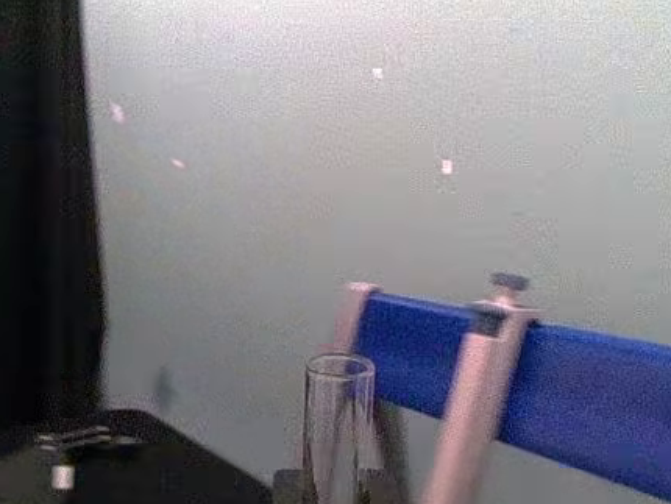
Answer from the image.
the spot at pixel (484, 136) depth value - 475 mm
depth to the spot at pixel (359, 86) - 565 mm
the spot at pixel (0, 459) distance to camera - 398 mm
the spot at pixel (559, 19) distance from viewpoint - 429 mm
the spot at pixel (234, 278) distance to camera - 725 mm
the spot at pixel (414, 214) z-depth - 528 mm
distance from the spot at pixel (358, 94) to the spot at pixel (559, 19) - 190 mm
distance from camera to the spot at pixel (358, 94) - 567 mm
